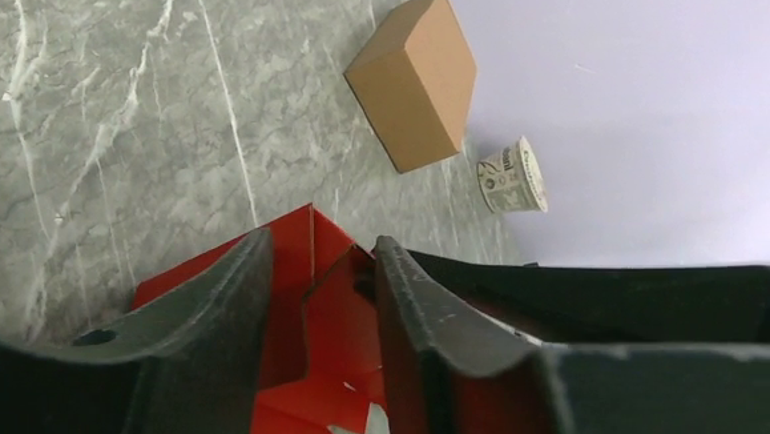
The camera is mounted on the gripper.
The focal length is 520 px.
If someone accidentally deleted half the image and the paper cup survived, which half went, left or right?
Answer: left
If the photo were rotated a quarter turn clockwise, would the paper cup end up nearer the bottom or top?
Answer: bottom
